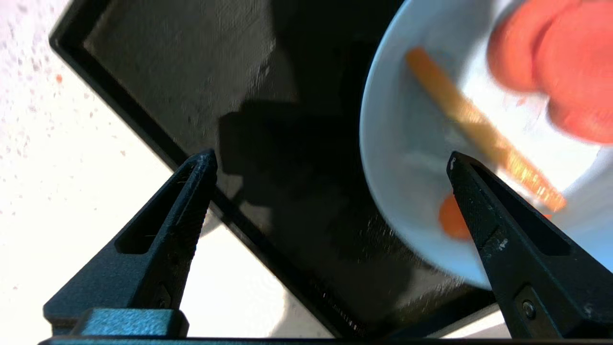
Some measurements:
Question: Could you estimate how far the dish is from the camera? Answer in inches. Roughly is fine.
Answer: That's 6 in.

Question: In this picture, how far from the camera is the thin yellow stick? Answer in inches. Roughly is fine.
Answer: I'd say 5 in.

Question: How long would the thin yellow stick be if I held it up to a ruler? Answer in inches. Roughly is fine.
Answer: It comes to about 4 in.

